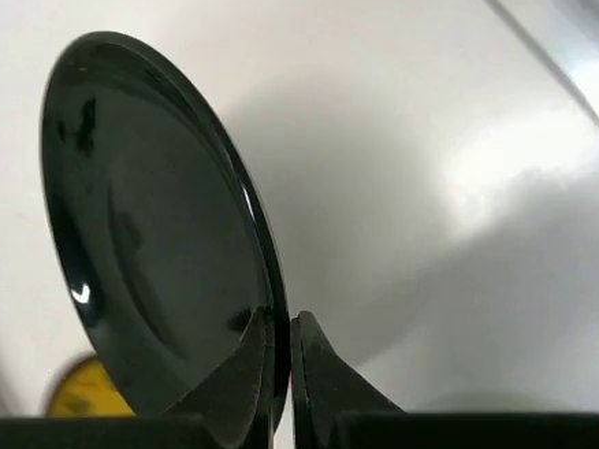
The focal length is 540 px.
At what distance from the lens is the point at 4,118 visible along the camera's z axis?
0.39 m

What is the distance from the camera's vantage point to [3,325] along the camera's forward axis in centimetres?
39.3

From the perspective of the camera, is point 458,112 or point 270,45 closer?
point 458,112

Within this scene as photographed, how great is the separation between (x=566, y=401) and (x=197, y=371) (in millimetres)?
168

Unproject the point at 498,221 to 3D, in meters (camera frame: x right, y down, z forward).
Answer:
(0.094, -0.001, 0.254)

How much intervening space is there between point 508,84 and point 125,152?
0.17 meters

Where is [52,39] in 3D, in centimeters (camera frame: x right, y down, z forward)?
(-16.7, -12.5, 36.4)

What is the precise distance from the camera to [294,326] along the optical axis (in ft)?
0.42

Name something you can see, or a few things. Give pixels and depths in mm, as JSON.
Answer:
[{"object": "clamped black plate", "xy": [141, 223], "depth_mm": 207}, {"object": "amber plate", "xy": [89, 388], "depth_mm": 352}]

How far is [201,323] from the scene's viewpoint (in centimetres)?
19.7

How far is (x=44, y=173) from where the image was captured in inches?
9.09

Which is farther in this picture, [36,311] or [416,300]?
[36,311]

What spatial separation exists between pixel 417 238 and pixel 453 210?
0.073ft

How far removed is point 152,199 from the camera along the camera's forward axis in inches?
7.76

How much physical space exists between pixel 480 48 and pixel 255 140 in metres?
0.13

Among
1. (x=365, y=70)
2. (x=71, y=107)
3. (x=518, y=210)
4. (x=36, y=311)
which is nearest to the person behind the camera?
(x=71, y=107)

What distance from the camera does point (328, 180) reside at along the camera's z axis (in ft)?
0.94

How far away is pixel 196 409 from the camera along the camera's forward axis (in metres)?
0.08
